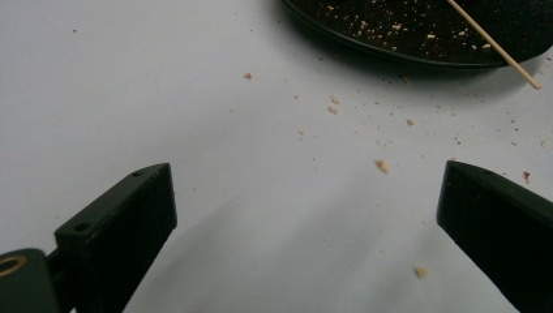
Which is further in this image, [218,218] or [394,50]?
[394,50]

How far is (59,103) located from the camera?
0.15m

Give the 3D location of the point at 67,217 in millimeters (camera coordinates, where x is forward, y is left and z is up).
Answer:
(117, 87, -25)

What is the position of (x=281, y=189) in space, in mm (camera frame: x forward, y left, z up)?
(129, -2, -15)

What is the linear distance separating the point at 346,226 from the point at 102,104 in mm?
140

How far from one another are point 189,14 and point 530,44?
22.2 cm

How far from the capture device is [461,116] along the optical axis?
16.2 cm

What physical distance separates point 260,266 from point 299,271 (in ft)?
0.05

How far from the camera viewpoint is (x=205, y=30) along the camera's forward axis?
194mm

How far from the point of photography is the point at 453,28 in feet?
0.64

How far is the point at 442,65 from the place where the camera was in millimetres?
151

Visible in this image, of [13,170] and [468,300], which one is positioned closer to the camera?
[468,300]

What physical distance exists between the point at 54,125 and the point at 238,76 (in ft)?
0.33

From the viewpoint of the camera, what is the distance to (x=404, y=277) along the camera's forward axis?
111 mm

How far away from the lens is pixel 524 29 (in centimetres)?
18.7

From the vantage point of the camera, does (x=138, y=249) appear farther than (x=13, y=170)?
No

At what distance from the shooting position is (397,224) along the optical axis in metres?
0.12

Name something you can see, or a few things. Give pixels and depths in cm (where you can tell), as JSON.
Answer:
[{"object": "wooden skewer", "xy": [496, 44]}, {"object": "black plate", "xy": [364, 46], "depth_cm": 15.6}]
